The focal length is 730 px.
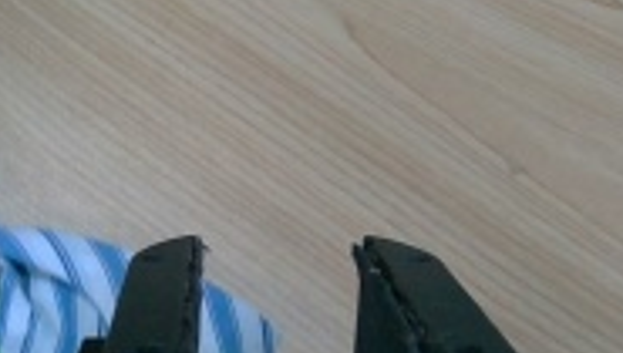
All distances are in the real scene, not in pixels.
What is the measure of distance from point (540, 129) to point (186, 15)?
3.71 inches

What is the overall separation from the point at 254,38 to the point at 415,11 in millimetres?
44

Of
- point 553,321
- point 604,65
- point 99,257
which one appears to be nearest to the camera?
point 99,257

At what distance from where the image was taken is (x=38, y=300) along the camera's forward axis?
0.400 ft

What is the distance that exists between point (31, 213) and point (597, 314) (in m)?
0.128

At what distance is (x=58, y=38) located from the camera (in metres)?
0.188

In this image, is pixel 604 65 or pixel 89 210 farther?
pixel 604 65

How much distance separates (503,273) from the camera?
168 mm

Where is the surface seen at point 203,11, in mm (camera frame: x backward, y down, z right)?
(-197, -43, -29)

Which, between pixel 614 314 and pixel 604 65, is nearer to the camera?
pixel 614 314

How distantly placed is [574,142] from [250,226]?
0.082 meters

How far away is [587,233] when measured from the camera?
0.176m

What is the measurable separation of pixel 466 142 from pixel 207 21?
7.3 centimetres

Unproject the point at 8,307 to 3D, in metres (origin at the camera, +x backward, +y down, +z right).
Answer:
(-0.124, 0.023, -0.054)

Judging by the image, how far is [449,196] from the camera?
0.177 metres

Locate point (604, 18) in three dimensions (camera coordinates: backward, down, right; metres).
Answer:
(-0.210, -0.041, 0.076)

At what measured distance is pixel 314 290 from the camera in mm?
161

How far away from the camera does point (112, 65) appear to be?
185 millimetres

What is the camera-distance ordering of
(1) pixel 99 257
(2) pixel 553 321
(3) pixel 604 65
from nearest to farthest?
(1) pixel 99 257, (2) pixel 553 321, (3) pixel 604 65

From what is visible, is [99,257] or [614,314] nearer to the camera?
[99,257]

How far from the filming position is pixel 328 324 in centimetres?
15.7

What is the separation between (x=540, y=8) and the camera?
0.210m
